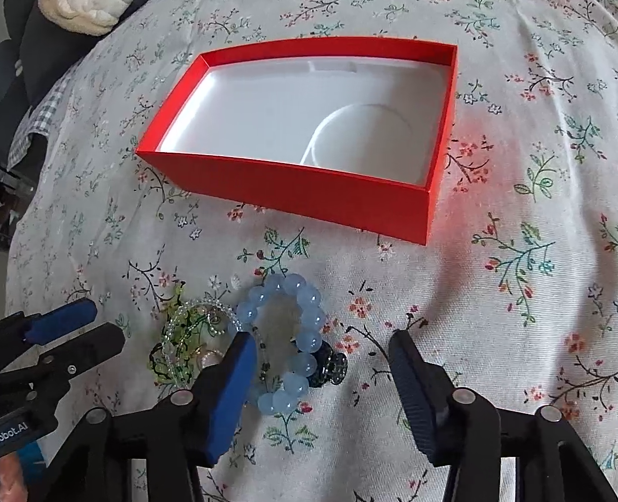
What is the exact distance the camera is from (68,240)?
265 mm

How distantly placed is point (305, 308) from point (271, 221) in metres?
0.061

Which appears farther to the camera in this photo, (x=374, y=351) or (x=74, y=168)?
(x=74, y=168)

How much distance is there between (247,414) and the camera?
0.485ft

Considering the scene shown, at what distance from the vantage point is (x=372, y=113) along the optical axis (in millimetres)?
141

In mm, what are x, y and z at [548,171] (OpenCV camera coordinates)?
(134, -47, 132)

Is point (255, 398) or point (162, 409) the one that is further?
point (255, 398)

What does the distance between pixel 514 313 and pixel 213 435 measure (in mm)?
133

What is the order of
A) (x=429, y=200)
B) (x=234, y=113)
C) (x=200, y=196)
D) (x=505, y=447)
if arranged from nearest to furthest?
(x=505, y=447) → (x=429, y=200) → (x=234, y=113) → (x=200, y=196)

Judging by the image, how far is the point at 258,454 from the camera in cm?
13.5

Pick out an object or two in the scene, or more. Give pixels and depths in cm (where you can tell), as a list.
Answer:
- blue bead bracelet (289,337)
- floral cloth (547,258): 11.9 cm
- open red box (301,192): 14.2 cm

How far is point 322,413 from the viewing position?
136mm

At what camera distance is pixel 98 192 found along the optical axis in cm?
26.1

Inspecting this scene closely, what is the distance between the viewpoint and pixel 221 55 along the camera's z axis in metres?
0.183

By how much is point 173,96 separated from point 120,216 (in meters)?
0.118

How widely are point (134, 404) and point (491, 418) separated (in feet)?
0.709

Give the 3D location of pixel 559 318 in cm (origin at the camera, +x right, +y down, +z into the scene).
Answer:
(12.1, 3.2, 11.1)

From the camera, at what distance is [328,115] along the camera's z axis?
0.150 m
